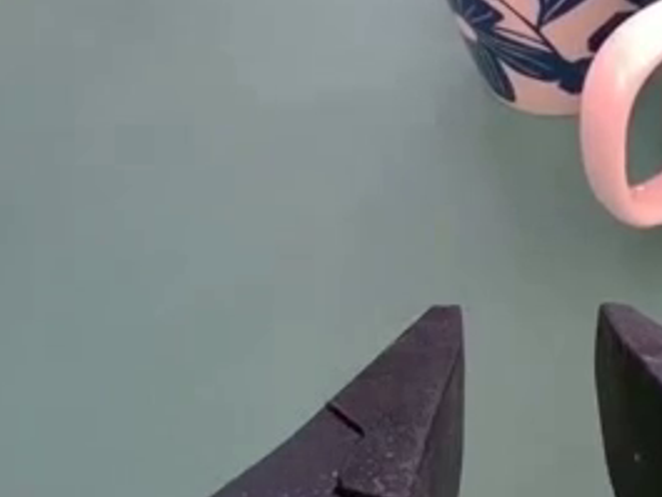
From the camera, how far is the spot at (161, 318)?
0.280 m
From the camera, how far is the spot at (583, 46)?
0.254 m
From the camera, how far is the spot at (375, 146)?
0.303 m
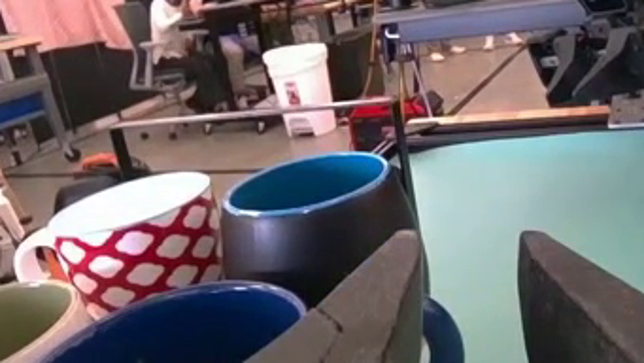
From the camera, how far is the spot at (612, 218)?
0.517 m
From the camera, how far is the spot at (592, 163)?
0.643 m
From the camera, how far is the spot at (161, 180)?
0.372 m
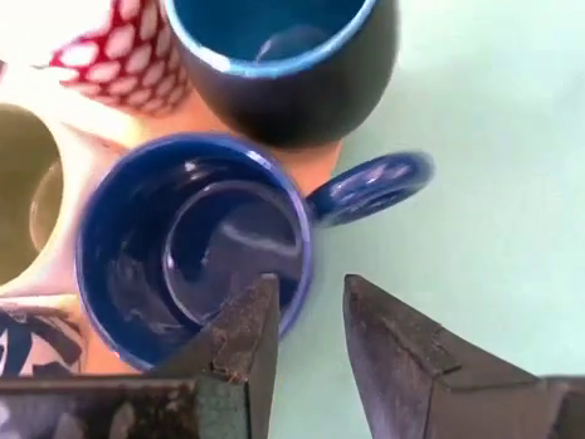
From the camera, how far is the spot at (447, 312)?
0.273 m
From the camera, how far is the spot at (510, 71)?
0.280 m
From the camera, how far is the spot at (243, 123)?
0.182 m
